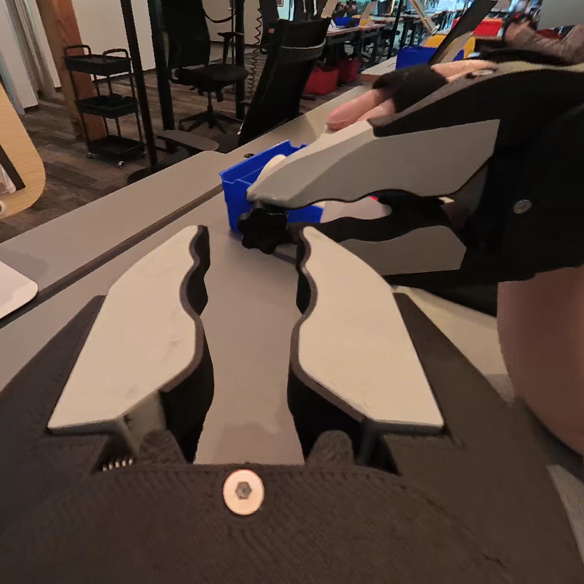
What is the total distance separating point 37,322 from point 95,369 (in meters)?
0.42

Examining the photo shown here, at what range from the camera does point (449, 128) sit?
118mm

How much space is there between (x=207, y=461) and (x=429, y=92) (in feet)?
1.02

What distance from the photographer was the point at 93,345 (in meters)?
0.07

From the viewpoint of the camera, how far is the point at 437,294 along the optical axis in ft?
1.65

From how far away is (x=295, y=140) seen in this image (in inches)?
40.80

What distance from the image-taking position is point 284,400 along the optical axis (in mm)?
359

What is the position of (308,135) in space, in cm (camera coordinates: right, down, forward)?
(5.0, -51.7, 107.7)

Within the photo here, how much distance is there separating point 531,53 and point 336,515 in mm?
2167

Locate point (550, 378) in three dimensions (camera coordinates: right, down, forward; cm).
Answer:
(21.2, 6.7, 32.3)

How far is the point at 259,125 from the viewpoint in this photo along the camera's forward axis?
1171 mm

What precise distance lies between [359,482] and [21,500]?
0.166ft

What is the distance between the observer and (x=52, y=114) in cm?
317.1

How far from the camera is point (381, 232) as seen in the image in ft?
0.50

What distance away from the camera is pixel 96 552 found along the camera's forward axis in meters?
0.04

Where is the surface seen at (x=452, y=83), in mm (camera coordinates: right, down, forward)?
(53, -71, 114)

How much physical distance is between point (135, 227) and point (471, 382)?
58.4 cm

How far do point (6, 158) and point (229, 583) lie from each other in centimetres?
45.9
